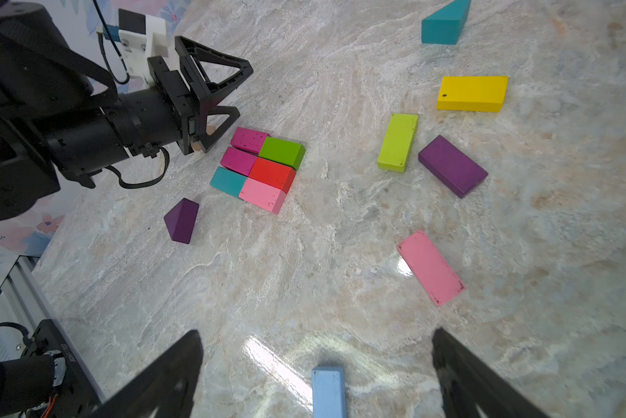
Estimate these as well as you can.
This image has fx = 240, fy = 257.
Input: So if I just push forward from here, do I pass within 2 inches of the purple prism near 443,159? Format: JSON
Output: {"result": false}
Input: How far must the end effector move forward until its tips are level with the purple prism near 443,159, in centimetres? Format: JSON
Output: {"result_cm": 17.3}
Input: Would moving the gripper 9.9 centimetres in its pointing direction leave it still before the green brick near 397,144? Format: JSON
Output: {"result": true}
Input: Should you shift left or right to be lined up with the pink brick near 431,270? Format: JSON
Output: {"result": "right"}
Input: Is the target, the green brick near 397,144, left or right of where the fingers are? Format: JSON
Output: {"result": "right"}
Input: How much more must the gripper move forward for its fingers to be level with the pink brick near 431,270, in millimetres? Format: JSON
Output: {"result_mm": 106}
